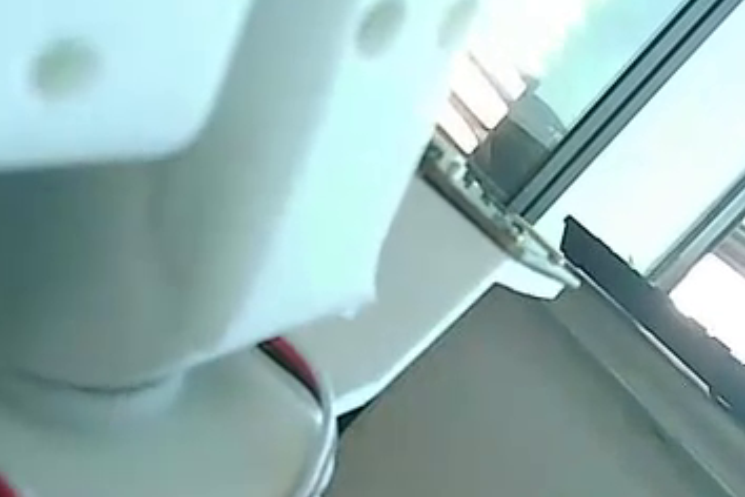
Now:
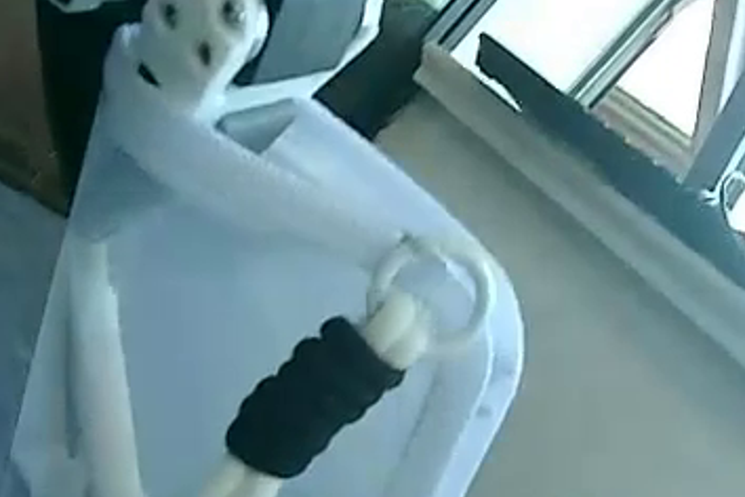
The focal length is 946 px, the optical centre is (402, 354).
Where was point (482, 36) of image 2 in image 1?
[568, 219]
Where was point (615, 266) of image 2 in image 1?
out of view
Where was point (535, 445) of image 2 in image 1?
out of view
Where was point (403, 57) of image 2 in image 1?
hidden
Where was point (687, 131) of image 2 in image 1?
out of view
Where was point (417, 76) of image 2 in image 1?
hidden
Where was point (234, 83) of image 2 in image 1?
out of view
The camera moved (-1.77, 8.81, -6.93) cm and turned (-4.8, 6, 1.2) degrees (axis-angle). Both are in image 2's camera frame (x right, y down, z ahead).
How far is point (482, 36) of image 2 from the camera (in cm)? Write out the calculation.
In image 1: (568, 219)
Lens distortion: small
With the camera's turn undone = (568, 219) rotated by (4.8, -6, -1.2) degrees = (465, 137)
Shift in y = 137 - 36 = 101 px
Pixels from centre = 137 - 354 = -217 px
Depth = (focal length * move down - pixels from centre * move ahead) / shift = (946 * 8.81 - (-217) * (-6.93)) / 101 = (8334.26 - 1503.81) / 101 = 6830.45 / 101 = 67.6 cm
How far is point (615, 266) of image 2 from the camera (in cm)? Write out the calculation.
In image 1: out of view, so can't triangulate
Estimated depth ~ 61.2 cm
